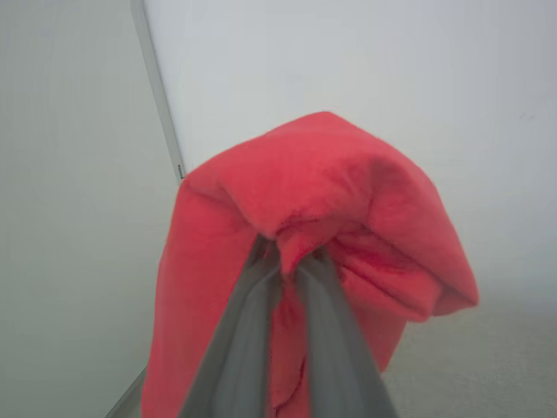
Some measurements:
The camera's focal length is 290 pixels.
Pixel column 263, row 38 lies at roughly 20.3 inches from the camera.
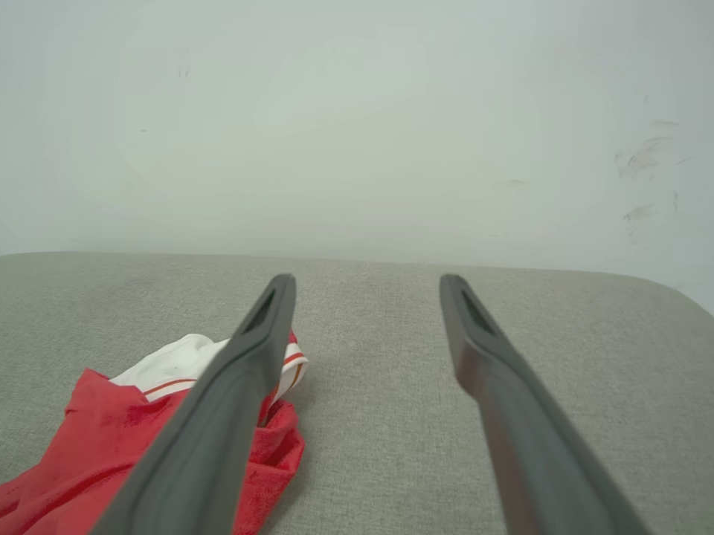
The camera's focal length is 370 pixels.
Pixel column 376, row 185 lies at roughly 24.8 inches from the camera.
